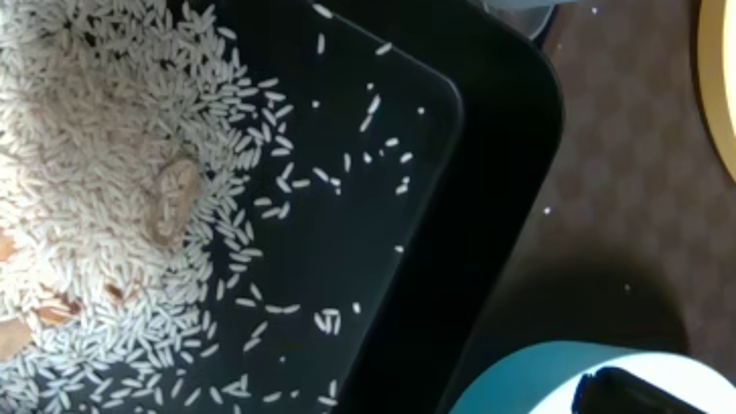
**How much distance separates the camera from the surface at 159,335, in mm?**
around 207 millimeters

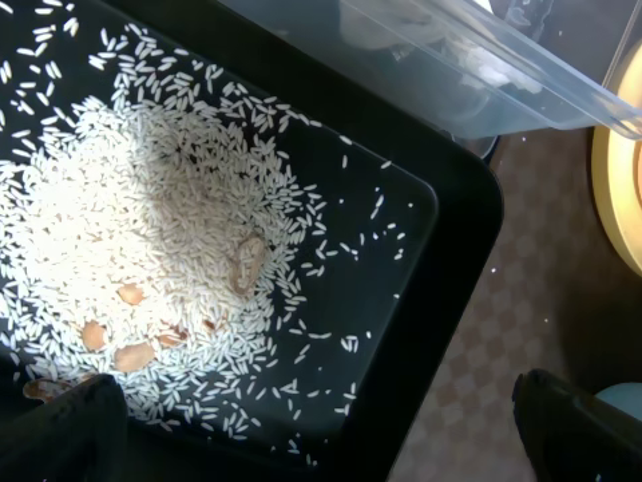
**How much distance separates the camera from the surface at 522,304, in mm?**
around 255 millimeters

